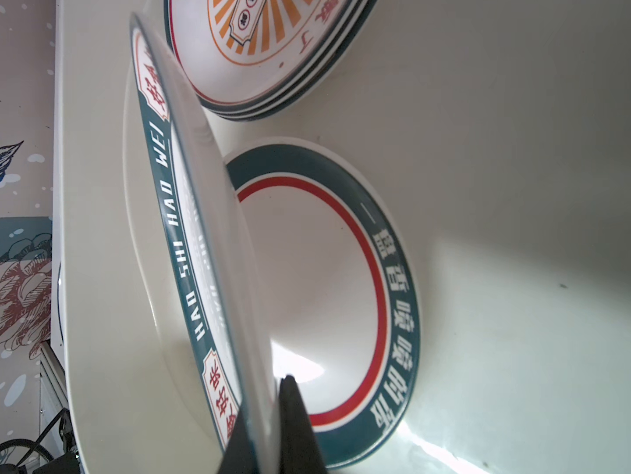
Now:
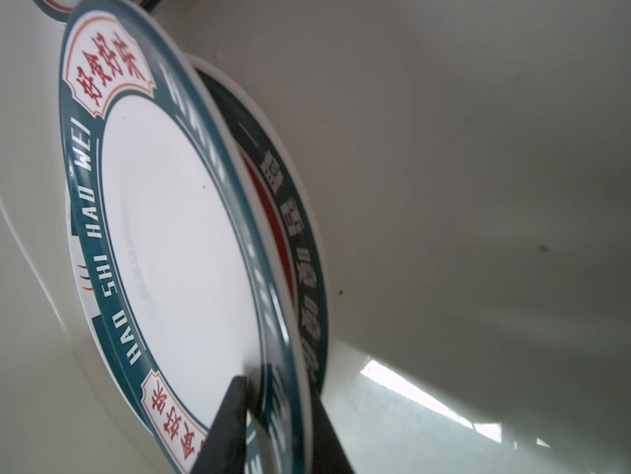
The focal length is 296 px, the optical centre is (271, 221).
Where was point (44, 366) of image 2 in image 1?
[142, 366]
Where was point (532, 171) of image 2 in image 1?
[566, 246]
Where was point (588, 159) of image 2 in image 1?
[603, 241]
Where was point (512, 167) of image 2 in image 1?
[551, 241]
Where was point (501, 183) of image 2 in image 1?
[544, 251]
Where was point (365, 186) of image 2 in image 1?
[442, 244]
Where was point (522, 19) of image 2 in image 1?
[555, 153]
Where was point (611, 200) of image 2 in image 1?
[621, 269]
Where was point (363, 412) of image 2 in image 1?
[433, 419]
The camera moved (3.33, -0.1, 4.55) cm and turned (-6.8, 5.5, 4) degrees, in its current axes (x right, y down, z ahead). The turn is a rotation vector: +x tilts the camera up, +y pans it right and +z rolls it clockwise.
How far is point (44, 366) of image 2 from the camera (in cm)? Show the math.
In image 1: (142, 366)
Lens distortion: small, but non-square pixels can throw off triangulation
Depth by eye ≈ 21.2 cm
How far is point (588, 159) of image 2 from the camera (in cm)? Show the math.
In image 1: (603, 241)
Lens distortion: small
Corrected for the turn = (603, 241) rotated by (6.8, -5.5, -4) degrees = (545, 185)
Disparity in x = 545 - 588 = -43 px
Pixels from centre = 545 - 271 = 274 px
Depth = (focal length · move right - pixels from centre · move ahead) / disparity = (296 · 3.33 - 274 · 4.55) / (-43) = (985.68 - 1246.7) / (-43) = -261.02 / (-43) = 6.1 cm
